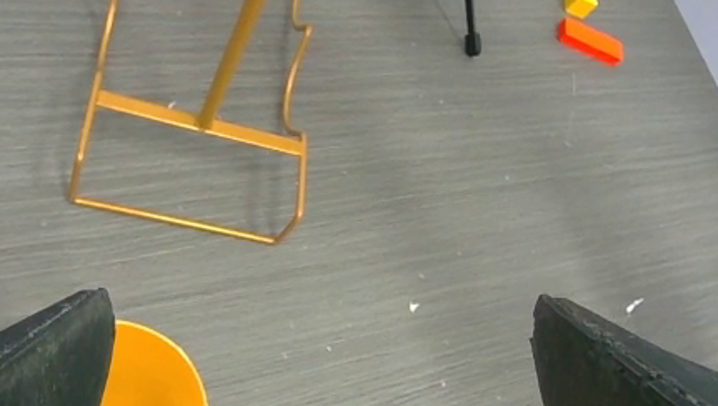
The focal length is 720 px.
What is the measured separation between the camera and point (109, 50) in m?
0.539

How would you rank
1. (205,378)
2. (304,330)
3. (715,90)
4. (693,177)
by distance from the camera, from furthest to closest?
(715,90) > (693,177) > (304,330) > (205,378)

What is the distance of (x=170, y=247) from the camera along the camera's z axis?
49.6cm

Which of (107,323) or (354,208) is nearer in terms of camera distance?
(107,323)

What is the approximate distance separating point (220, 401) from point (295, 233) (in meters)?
0.139

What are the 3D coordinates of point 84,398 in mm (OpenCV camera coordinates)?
(-51, 36, 130)

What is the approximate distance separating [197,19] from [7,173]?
204 millimetres

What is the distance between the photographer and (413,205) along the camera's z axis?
602 millimetres

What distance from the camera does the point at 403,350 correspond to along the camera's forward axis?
1.773ft

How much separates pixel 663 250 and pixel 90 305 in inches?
26.67

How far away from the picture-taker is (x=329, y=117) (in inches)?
23.77

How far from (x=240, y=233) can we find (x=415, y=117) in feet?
0.687

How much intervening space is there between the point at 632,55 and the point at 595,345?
78.7 cm

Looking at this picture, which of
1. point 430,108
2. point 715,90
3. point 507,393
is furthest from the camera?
point 715,90

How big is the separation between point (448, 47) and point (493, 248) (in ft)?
0.685

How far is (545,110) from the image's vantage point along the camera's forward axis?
725 millimetres

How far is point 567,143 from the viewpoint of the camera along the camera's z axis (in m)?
0.719

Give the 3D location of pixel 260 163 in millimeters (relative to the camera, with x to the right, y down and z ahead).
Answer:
(-77, -30, 556)

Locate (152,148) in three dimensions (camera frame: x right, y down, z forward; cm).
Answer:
(-15.1, -3.9, 52.2)

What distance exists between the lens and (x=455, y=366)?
1.821 ft

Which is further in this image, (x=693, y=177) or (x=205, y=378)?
(x=693, y=177)

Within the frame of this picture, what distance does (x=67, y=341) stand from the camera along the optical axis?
0.122 metres

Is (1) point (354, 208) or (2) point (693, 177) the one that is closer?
(1) point (354, 208)
